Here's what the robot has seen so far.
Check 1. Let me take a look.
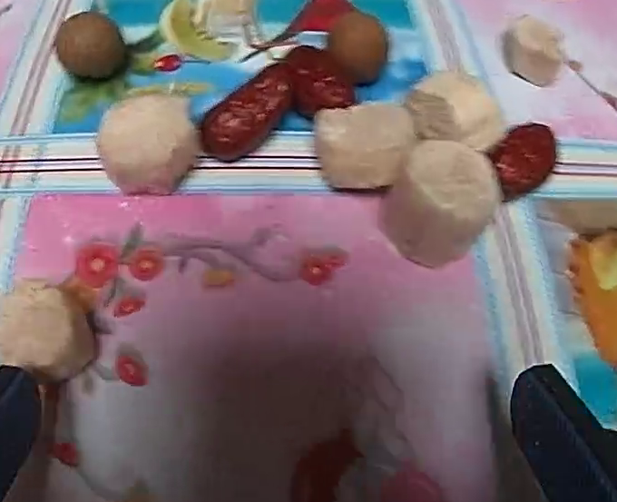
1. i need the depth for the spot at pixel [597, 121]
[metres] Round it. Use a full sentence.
Seen from the camera, the spot at pixel [597, 121] lies at a depth of 0.18 m.
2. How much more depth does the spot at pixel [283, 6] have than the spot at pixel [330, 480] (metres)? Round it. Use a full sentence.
The depth gap between the spot at pixel [330, 480] and the farther spot at pixel [283, 6] is 0.08 m.
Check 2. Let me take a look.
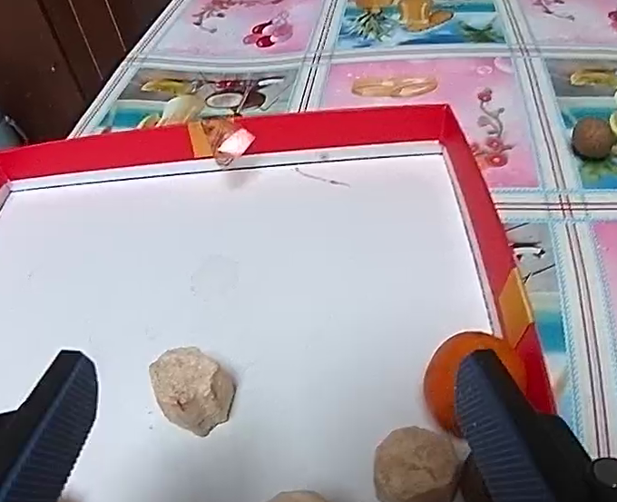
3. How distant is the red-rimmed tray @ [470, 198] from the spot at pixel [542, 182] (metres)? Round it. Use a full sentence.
A string stretched from the spot at pixel [542, 182] to the red-rimmed tray @ [470, 198] would measure 0.05 m.
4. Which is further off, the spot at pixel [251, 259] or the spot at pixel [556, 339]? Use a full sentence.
From the camera's viewpoint, the farther of the spot at pixel [251, 259] and the spot at pixel [556, 339] is the spot at pixel [251, 259].
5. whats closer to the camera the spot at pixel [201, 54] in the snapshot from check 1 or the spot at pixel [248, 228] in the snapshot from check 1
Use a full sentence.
Of the spot at pixel [201, 54] in the snapshot from check 1 and the spot at pixel [248, 228] in the snapshot from check 1, the one in front from the camera's view is the spot at pixel [248, 228] in the snapshot from check 1.
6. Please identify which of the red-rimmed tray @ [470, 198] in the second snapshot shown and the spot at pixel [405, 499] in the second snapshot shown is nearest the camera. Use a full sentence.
The nearer to the camera, of the red-rimmed tray @ [470, 198] in the second snapshot shown and the spot at pixel [405, 499] in the second snapshot shown, is the spot at pixel [405, 499] in the second snapshot shown.
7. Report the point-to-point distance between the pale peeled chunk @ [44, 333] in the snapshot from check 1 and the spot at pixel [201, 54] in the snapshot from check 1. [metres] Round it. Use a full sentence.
The Euclidean distance from the pale peeled chunk @ [44, 333] in the snapshot from check 1 to the spot at pixel [201, 54] in the snapshot from check 1 measures 0.11 m.
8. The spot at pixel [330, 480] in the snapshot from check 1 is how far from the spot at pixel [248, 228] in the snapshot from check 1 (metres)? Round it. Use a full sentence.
The segment joining the spot at pixel [248, 228] in the snapshot from check 1 and the spot at pixel [330, 480] in the snapshot from check 1 has a length of 0.07 m.
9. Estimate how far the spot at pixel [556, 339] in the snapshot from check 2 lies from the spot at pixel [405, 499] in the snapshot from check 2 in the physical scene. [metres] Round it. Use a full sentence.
The real-world distance between the spot at pixel [405, 499] in the snapshot from check 2 and the spot at pixel [556, 339] in the snapshot from check 2 is approximately 0.09 m.
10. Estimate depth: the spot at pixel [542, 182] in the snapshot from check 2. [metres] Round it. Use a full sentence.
From where the picture was taken, the spot at pixel [542, 182] in the snapshot from check 2 is about 0.26 m away.
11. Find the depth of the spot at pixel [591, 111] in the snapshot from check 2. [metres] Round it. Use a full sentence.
The spot at pixel [591, 111] in the snapshot from check 2 appears at a camera distance of 0.29 m.
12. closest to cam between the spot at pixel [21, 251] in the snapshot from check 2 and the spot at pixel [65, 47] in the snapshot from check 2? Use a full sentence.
Checking the spot at pixel [21, 251] in the snapshot from check 2 against the spot at pixel [65, 47] in the snapshot from check 2, the one with less depth is the spot at pixel [21, 251] in the snapshot from check 2.
